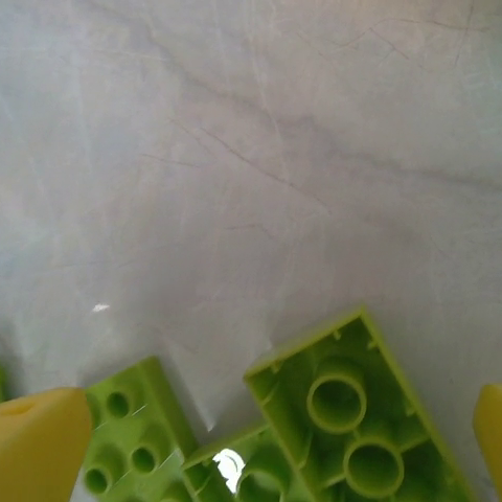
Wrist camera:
Does the lime brick located at (351, 419) lie on the left-hand or right-hand side of the gripper?
1: right
2: left
1: right
